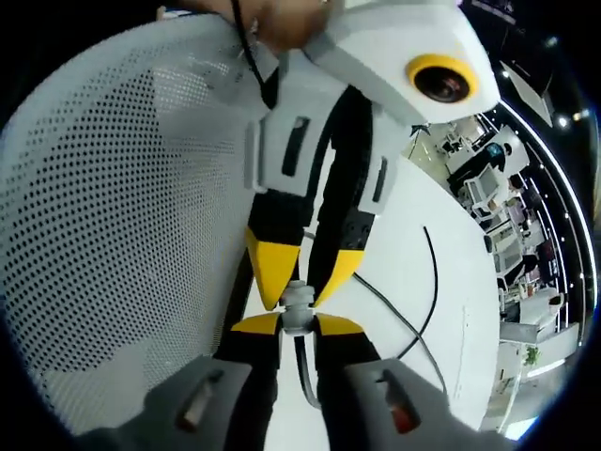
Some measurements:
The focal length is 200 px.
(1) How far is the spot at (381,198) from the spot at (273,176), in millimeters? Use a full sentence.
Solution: A string stretched from the spot at (381,198) to the spot at (273,176) would measure 60 mm.
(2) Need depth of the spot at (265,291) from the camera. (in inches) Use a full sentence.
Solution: From the lens, the spot at (265,291) is about 3.8 in away.
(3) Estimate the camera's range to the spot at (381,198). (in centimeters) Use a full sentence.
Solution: The spot at (381,198) appears at a camera distance of 9.9 cm.
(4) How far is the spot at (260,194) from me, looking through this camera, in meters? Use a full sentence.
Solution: The estimated depth of the spot at (260,194) from the camera is 0.076 m.
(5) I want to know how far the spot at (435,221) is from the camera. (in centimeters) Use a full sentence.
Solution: The camera is separated from the spot at (435,221) by 48.6 cm.
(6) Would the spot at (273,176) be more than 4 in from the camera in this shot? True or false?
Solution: False
